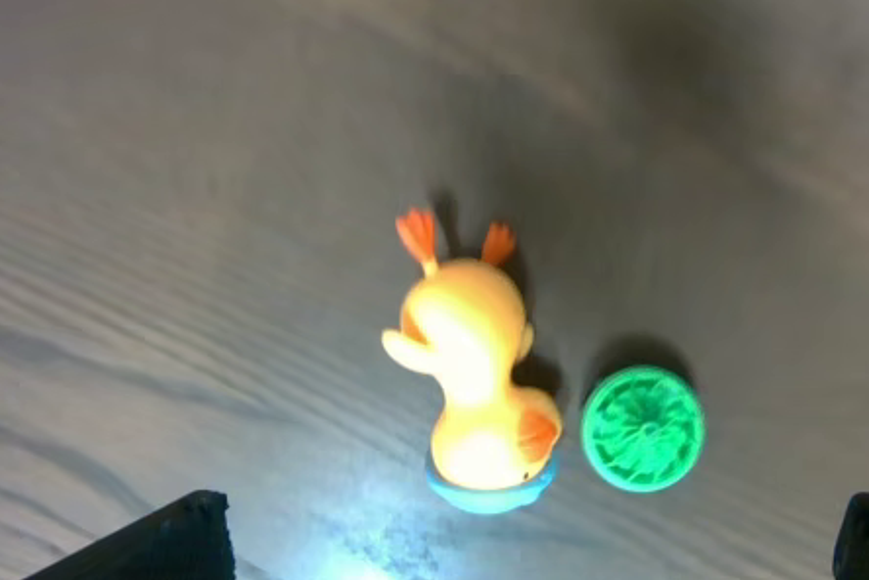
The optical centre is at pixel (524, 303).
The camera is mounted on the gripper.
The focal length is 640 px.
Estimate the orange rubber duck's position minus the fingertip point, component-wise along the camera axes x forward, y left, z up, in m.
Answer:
(0.153, 0.023, 0.019)
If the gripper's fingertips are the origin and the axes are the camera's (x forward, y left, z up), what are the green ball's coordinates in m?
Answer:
(0.171, -0.051, -0.012)
